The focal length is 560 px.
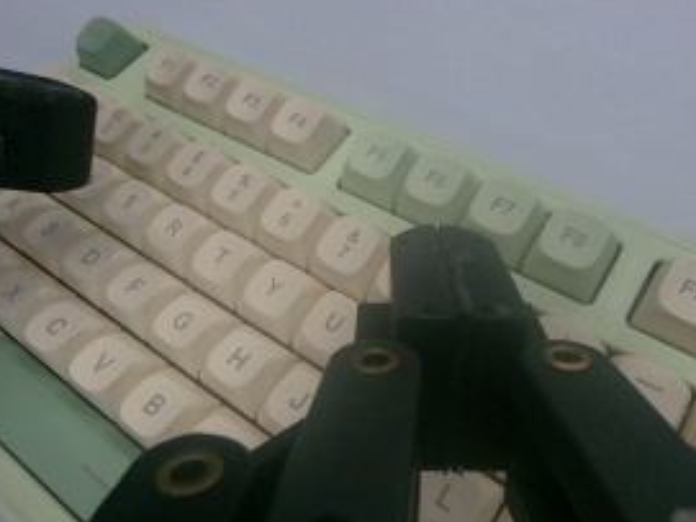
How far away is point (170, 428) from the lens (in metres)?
0.12

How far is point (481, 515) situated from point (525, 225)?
65 millimetres

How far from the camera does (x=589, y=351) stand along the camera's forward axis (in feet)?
0.24

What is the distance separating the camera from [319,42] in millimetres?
252

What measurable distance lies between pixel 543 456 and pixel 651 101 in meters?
0.18

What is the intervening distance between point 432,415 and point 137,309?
92 millimetres

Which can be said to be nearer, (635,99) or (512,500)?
(512,500)

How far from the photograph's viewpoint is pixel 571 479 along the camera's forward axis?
0.189 feet

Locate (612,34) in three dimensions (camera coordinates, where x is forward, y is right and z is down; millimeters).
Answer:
(223, 109, -93)

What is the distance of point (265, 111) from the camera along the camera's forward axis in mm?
169

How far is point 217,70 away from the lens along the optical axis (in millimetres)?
182

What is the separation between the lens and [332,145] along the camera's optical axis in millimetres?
166

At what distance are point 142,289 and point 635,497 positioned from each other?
0.418 ft

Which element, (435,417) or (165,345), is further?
(165,345)

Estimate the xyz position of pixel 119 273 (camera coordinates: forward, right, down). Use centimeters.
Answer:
(15.2, -6.0, 0.4)

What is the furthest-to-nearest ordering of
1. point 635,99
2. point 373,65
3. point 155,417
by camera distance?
point 373,65 > point 635,99 > point 155,417

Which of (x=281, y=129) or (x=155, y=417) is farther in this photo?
(x=281, y=129)

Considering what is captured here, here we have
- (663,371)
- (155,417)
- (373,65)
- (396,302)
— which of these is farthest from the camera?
(373,65)

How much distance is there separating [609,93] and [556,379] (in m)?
0.17

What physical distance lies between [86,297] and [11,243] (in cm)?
3.5

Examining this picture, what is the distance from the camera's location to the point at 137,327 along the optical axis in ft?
0.47

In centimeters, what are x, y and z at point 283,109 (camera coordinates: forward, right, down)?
(16.7, -1.8, -4.4)

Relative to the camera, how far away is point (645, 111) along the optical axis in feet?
0.64
